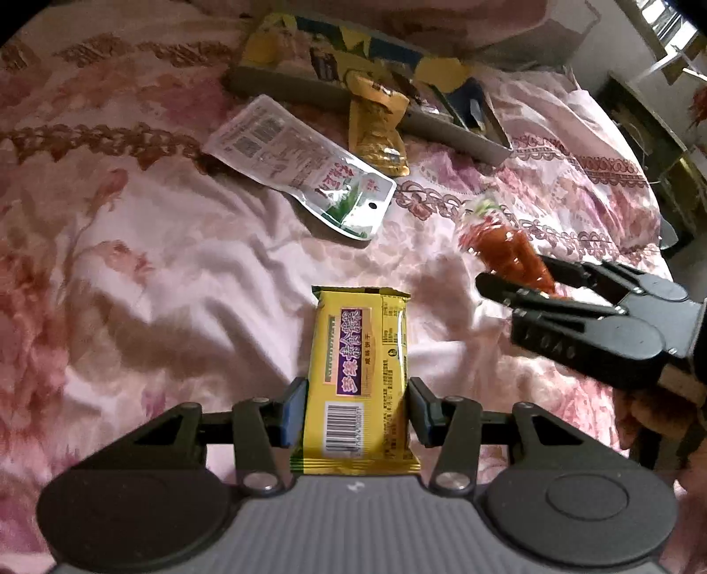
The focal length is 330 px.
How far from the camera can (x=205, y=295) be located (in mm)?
165

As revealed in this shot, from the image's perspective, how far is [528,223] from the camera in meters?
0.37

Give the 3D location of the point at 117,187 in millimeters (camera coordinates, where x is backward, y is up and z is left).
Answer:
(-167, 81, 163)

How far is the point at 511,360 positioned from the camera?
25.8 centimetres

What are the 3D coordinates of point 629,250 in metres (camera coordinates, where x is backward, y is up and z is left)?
(-0.487, 0.113, -0.553)

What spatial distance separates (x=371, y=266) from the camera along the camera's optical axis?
248mm

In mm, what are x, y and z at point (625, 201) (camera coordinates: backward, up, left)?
(-459, 206, -526)

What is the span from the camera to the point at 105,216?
0.498 ft

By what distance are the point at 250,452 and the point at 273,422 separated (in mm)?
29

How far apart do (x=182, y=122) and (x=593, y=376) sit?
34.7cm

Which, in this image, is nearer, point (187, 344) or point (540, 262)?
point (187, 344)

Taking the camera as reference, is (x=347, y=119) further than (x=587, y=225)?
No

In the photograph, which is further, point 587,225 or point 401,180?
point 587,225

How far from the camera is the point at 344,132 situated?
30.6 centimetres

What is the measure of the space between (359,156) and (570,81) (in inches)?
26.72

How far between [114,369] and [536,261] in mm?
285

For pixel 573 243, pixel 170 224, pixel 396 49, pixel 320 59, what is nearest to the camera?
pixel 170 224

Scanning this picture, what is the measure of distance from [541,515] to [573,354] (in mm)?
118

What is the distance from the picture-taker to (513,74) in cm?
57.0

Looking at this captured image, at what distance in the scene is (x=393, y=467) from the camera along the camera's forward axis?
12.3 cm

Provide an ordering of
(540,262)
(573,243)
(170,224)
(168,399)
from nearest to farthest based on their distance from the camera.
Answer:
(168,399), (170,224), (540,262), (573,243)

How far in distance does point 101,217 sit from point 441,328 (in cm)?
24.8

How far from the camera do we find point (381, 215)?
269 millimetres
